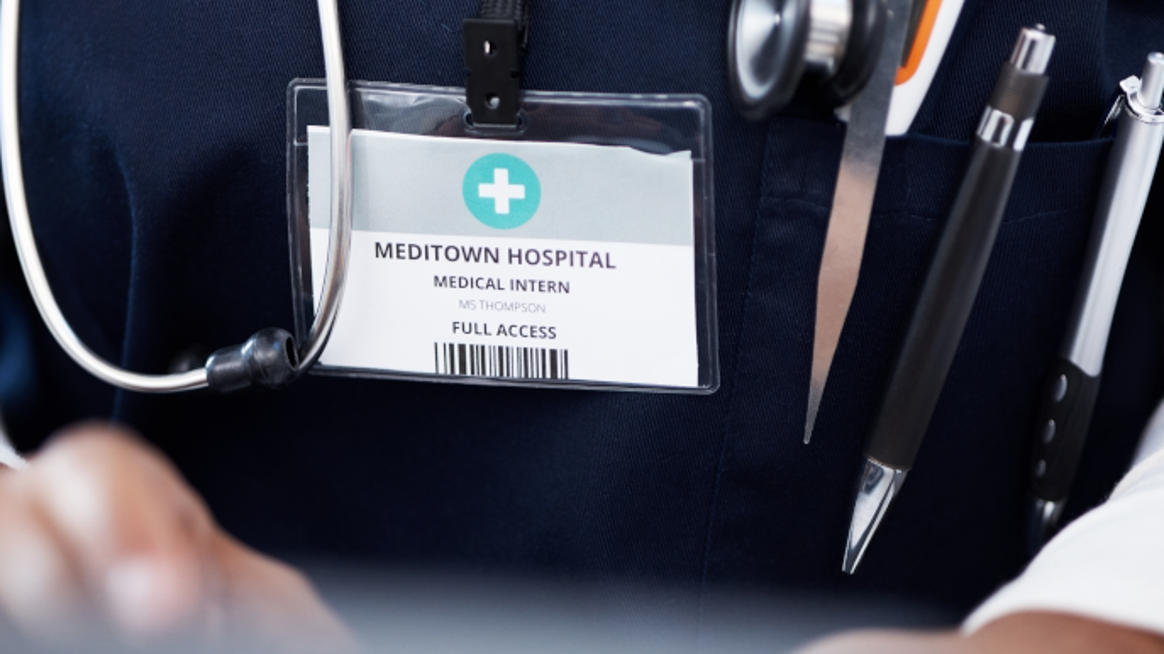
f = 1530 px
Q1. Measure longest side of the black pen @ <949, 285>. In centimeters, please. No need to be exact.
A1. 14 cm

Q2. How big is the clear plastic badge holder @ <497, 249> along its longest side? In centimeters, please. No need to be exact.
A2. 11 cm

Q3. What does the silver pen @ <1097, 297> measure lengthwise? In centimeters, please. No need to be exact.
A3. 13 cm

